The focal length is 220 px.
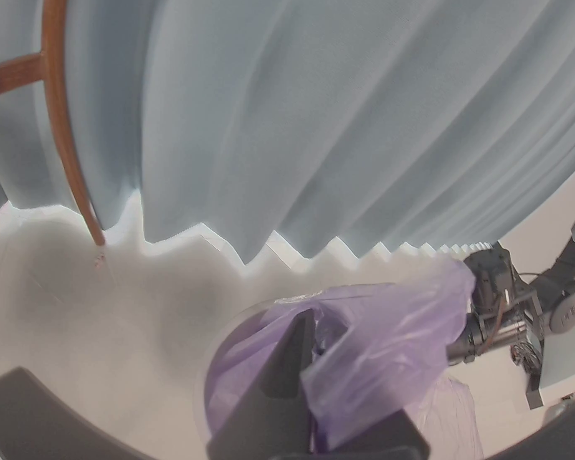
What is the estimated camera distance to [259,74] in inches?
10.55

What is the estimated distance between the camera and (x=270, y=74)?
26.1 cm

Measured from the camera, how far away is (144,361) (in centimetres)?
33.7

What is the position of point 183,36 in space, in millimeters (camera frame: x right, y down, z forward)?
(-111, -187, 155)

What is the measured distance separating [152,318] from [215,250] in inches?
8.50

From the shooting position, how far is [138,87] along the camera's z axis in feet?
0.874

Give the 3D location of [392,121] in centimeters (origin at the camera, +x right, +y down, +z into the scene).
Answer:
(18.0, -18.6, 31.8)

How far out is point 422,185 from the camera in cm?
47.4

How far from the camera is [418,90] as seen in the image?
26.7 centimetres

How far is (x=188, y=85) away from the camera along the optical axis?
212 millimetres

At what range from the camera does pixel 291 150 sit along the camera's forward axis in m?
0.304

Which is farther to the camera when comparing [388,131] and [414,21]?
[388,131]

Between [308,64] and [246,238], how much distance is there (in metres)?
0.349

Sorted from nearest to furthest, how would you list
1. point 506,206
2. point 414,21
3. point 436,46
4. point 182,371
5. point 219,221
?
1. point 414,21
2. point 436,46
3. point 182,371
4. point 219,221
5. point 506,206

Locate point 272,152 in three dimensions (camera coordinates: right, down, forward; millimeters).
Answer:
(-26, -120, 326)

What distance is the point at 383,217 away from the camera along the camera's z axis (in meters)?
0.580

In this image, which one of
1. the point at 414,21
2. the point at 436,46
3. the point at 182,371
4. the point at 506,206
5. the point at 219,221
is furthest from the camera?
the point at 506,206

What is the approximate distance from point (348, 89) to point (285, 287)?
0.480 m

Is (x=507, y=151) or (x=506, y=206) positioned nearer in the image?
(x=507, y=151)

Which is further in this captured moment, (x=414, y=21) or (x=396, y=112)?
(x=396, y=112)

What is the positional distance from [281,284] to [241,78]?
1.553ft

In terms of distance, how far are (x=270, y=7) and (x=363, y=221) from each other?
0.570m

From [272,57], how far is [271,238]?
1.541 feet
